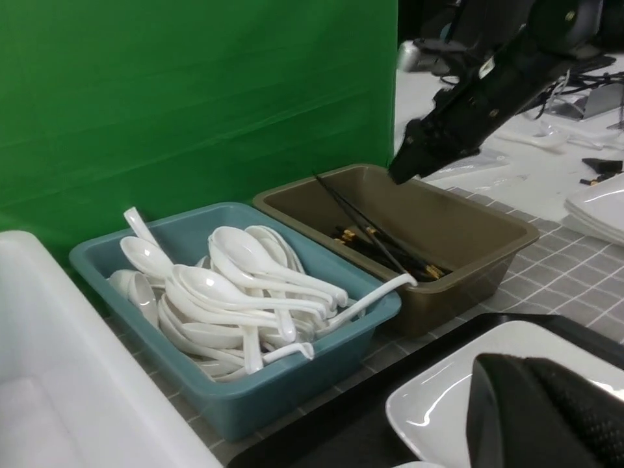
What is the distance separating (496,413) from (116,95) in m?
0.622

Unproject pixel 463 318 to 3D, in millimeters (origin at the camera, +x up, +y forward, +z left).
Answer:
(-102, 713, -183)

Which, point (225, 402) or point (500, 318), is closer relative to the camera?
point (225, 402)

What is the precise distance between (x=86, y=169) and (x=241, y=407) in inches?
13.00

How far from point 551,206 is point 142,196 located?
68.0cm

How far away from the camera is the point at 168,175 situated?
0.719m

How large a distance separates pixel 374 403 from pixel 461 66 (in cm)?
36.8

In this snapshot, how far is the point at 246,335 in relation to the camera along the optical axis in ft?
1.838

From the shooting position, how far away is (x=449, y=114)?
62.8cm

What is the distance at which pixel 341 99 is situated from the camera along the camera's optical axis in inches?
34.10

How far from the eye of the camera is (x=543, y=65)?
1.815 ft

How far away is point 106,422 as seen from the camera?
421 millimetres

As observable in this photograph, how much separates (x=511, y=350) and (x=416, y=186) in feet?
0.970

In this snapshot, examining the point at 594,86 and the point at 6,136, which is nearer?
the point at 6,136

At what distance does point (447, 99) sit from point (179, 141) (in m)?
0.317

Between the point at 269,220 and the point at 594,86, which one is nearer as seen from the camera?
the point at 269,220

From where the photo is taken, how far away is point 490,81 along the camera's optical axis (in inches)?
23.25

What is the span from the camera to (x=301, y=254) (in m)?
0.695

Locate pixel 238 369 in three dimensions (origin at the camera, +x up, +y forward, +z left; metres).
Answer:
(-0.129, 0.553, 0.070)

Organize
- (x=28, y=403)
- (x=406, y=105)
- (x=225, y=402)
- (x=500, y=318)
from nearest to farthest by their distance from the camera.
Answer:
(x=225, y=402) < (x=28, y=403) < (x=500, y=318) < (x=406, y=105)

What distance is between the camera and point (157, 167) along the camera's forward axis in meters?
0.705

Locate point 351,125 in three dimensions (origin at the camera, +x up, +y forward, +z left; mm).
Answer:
(166, 901, -60)

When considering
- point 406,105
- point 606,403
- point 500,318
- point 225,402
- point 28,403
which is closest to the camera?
point 606,403
